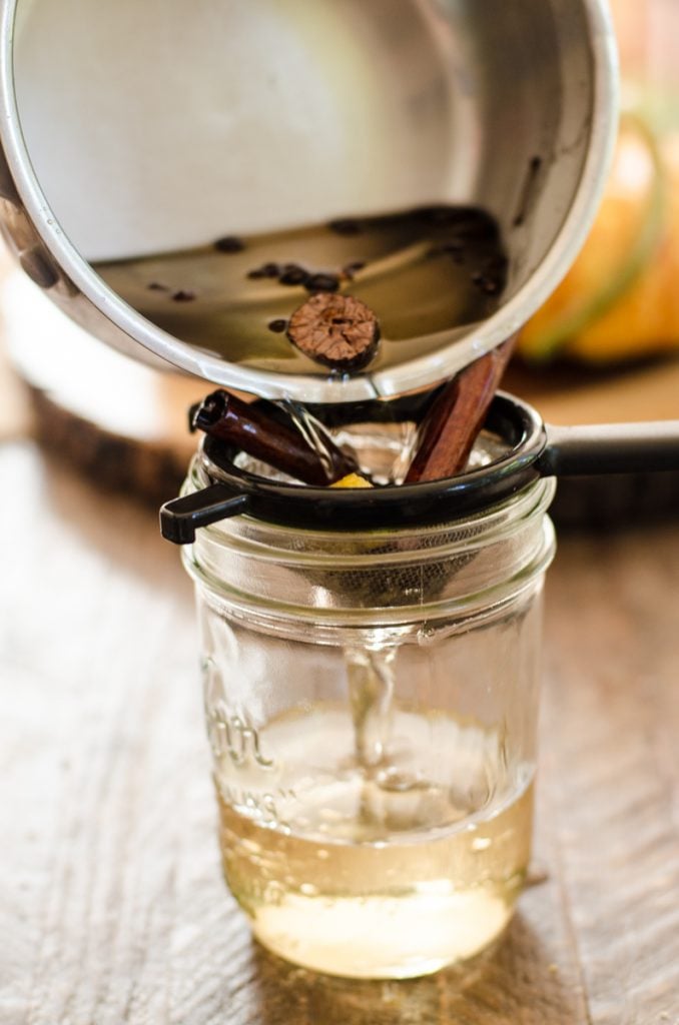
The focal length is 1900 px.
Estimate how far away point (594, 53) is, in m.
0.439
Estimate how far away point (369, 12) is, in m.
0.485
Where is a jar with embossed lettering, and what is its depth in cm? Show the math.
Position in the image: (373, 708)
Endpoints: (360, 428), (381, 974)
Size in pixels = sqrt((381 - 360)^2 + (974 - 428)^2) = 546 px
Real size ≈ 13.0 cm
Depth = focal length * real size / size in pixels = 1900 * 13.0 / 546 = 45.2 cm
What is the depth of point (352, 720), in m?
0.475
